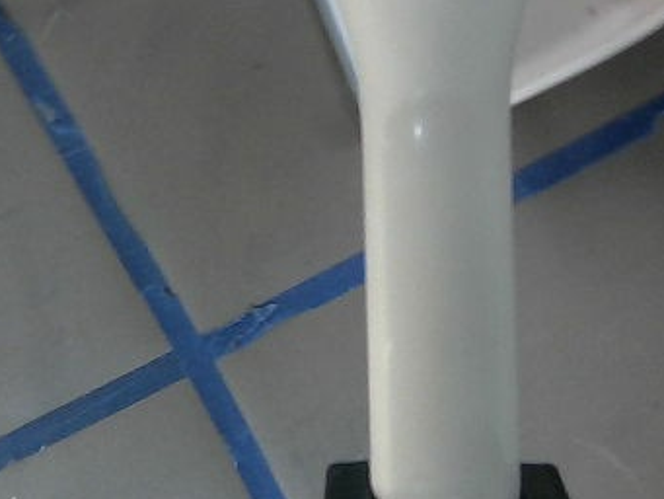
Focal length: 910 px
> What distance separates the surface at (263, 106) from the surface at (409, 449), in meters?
approx 0.177 meters
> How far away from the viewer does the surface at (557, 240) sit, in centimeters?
It's roughly 30.3 centimeters from the lens.
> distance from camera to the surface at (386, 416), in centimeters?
It's about 14.2 centimeters away.
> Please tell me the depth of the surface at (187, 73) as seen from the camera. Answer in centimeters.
Close to 29.3 centimeters.
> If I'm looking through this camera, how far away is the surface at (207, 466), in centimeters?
Its depth is about 31.4 centimeters.
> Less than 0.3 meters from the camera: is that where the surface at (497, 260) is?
yes
